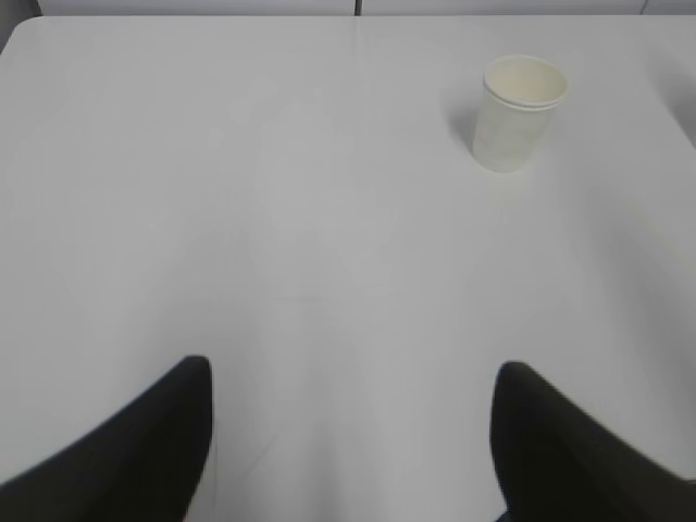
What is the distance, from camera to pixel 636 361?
38.0 centimetres

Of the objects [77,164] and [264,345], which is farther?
[77,164]

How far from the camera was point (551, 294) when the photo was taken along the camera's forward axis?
1.362 feet

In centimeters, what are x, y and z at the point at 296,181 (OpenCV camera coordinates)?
(-4.7, -5.6, 48.4)

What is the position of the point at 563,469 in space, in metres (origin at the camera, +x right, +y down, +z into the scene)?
(0.035, 0.037, 0.087)

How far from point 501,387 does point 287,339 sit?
280mm

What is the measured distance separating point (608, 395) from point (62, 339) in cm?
37.5

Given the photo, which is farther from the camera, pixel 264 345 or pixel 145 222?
pixel 145 222

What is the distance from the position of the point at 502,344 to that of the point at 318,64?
38.1 cm

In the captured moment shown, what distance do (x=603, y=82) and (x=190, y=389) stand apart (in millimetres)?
629

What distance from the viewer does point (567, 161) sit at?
51.7cm

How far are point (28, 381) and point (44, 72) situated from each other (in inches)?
14.43

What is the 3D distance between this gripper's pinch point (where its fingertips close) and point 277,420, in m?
0.242

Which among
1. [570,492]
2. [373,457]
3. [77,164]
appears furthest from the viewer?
[77,164]

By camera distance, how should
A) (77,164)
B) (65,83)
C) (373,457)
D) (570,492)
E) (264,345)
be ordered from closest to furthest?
(570,492), (373,457), (264,345), (77,164), (65,83)

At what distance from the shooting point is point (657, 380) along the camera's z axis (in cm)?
37.2

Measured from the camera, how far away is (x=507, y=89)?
0.487 metres

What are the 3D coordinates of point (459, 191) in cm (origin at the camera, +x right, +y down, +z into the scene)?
(10.1, -4.7, 48.4)

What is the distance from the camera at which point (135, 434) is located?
0.085m

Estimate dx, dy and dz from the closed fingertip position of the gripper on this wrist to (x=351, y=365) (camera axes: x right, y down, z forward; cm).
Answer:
(0.0, 5.3, 24.9)

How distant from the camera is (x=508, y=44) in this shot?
2.134 feet

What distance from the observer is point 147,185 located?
47.2 centimetres

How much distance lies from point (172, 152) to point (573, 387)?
39.0 centimetres

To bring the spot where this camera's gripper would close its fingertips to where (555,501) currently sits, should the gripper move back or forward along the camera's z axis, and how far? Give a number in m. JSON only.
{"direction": "back", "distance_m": 0.030}

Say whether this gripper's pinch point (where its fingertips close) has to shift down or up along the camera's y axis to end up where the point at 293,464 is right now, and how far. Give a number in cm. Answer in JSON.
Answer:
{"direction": "down", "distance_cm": 10.3}

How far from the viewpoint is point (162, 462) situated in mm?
91

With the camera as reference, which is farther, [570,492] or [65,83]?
[65,83]
